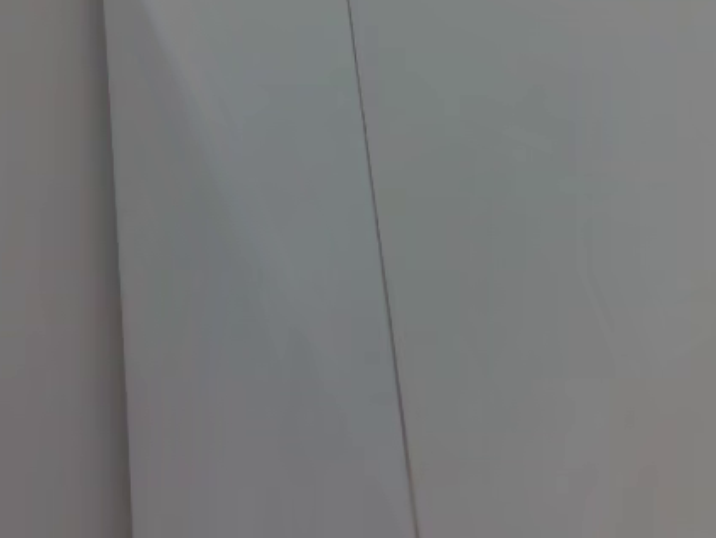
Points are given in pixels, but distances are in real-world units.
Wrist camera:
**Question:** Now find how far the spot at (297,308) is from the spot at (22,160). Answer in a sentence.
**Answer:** The real-world distance between the spot at (22,160) and the spot at (297,308) is approximately 0.318 m.

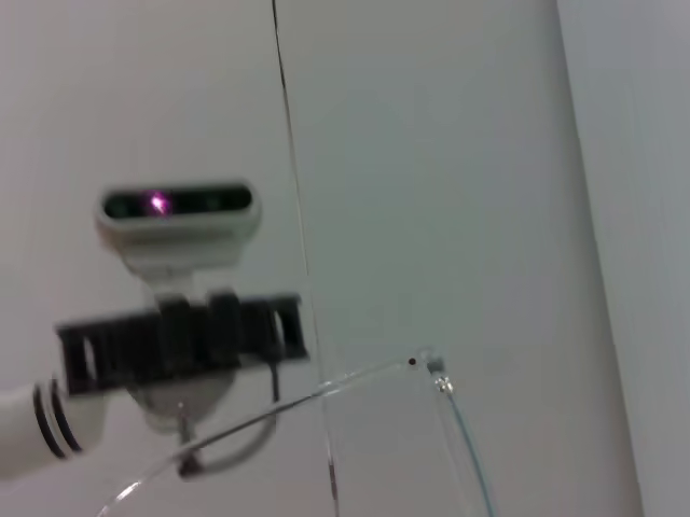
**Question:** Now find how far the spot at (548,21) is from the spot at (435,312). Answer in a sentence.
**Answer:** The real-world distance between the spot at (435,312) and the spot at (548,21) is approximately 0.416 m.

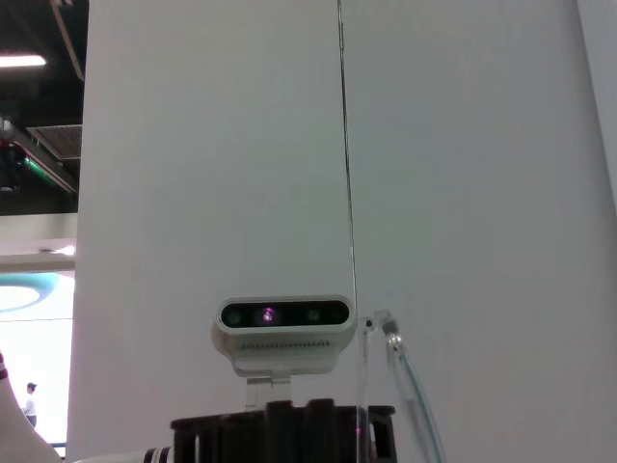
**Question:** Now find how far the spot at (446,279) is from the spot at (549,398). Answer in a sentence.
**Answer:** The real-world distance between the spot at (549,398) and the spot at (446,279) is approximately 0.206 m.

